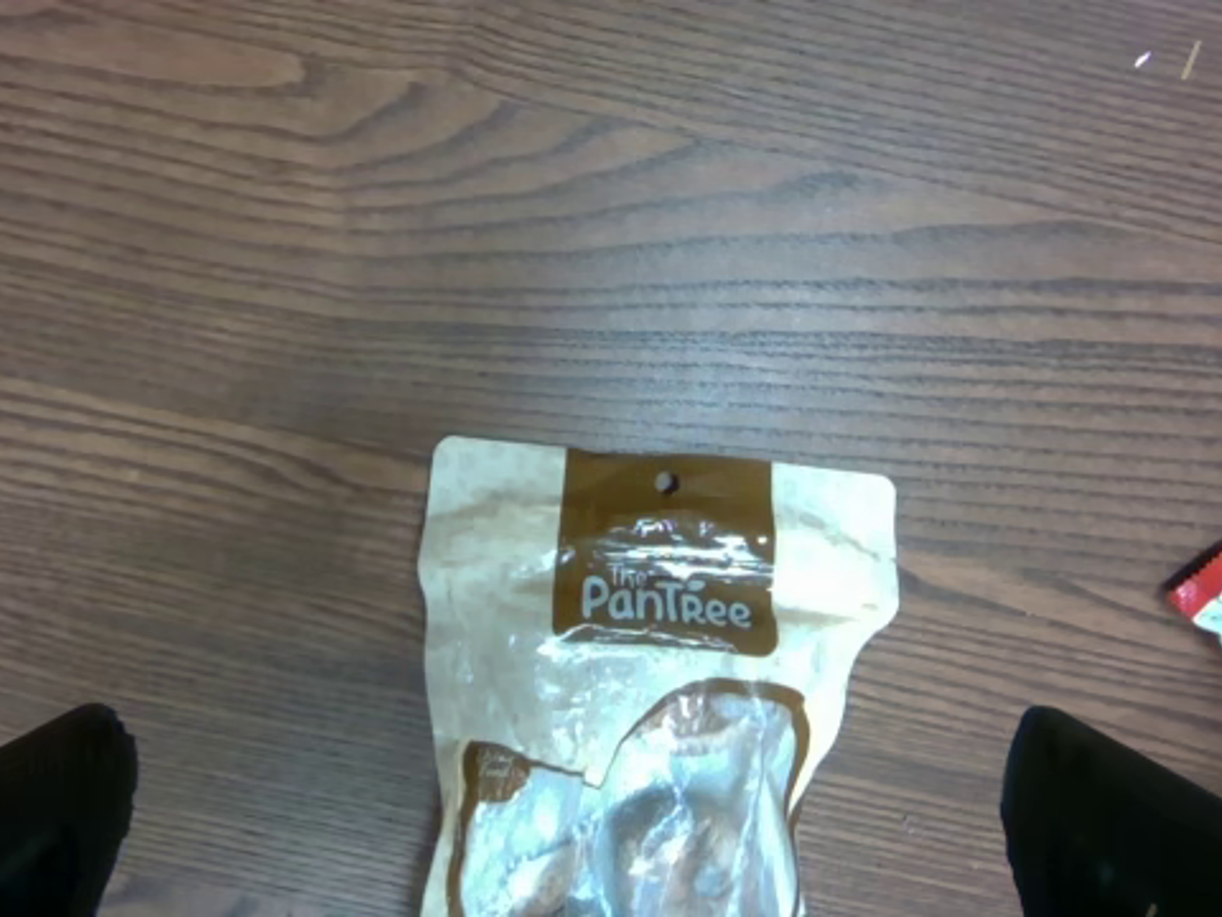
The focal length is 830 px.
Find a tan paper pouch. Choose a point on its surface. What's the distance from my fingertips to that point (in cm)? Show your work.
Where the fingertips would meet: pixel (550, 754), depth ≈ 9.5 cm
Tan paper pouch: pixel (660, 635), depth ≈ 25.4 cm
Forward = object depth - fingertip depth = 25.4 - 9.5 = 15.9 cm
Right of the fingertips ≈ 3.2 cm
Down from the fingertips ≈ 2.0 cm
Distance = sqrt(forward^2 + right^2 + down^2) = sqrt(15.9^2 + 3.2^2 + 2.0^2) = 16.3 cm
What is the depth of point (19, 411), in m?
0.272
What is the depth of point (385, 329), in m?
0.273
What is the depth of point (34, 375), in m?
0.272
